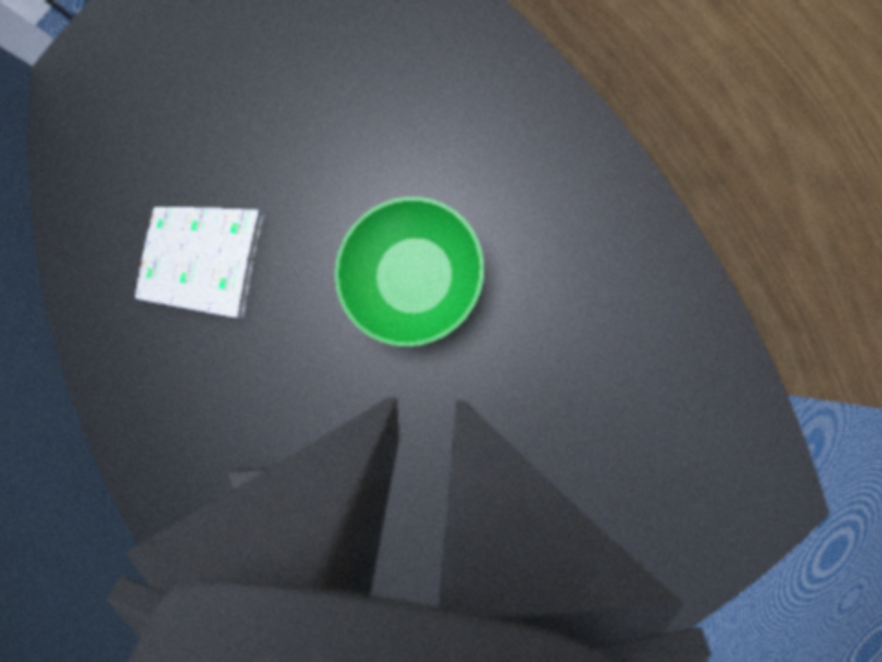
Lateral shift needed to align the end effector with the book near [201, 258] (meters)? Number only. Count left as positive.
0.298

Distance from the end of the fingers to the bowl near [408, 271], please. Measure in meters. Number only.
0.317

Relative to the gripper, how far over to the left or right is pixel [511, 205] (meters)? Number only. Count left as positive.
-0.051

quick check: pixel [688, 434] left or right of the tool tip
right

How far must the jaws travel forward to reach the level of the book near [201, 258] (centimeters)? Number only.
32.3

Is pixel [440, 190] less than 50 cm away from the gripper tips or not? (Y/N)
Y

